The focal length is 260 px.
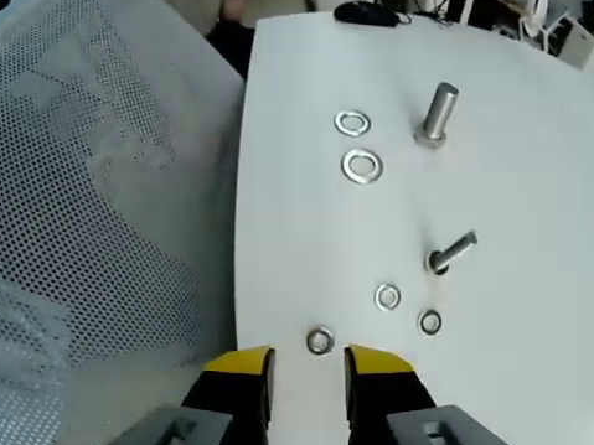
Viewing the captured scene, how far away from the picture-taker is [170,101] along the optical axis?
0.209 metres

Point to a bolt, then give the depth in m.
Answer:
(452, 252), 0.148 m

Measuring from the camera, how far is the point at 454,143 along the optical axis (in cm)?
22.7

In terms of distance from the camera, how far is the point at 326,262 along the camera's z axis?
19.4 cm

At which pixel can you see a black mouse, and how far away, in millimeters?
(368, 14), 322 millimeters

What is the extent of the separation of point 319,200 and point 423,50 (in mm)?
315

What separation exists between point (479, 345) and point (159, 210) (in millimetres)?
278

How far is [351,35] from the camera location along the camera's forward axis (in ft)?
1.076

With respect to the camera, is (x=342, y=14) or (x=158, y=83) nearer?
(x=158, y=83)

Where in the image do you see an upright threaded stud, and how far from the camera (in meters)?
[437, 112], 0.189 meters

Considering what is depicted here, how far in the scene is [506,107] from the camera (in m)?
0.247

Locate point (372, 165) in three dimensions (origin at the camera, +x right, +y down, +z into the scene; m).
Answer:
(0.067, -0.051, 0.224)

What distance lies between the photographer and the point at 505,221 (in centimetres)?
18.9

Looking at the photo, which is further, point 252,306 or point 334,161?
point 334,161

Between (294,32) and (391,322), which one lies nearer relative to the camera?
(391,322)

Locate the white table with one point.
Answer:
(552, 182)

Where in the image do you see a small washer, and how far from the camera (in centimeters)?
[319, 340], 17.2 centimeters

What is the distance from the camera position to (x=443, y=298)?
0.564 feet

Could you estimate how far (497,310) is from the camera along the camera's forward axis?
0.524ft

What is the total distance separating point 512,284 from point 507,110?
0.241m

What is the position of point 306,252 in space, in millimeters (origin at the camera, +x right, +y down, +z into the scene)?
(8, 23, 199)

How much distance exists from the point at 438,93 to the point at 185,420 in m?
0.251
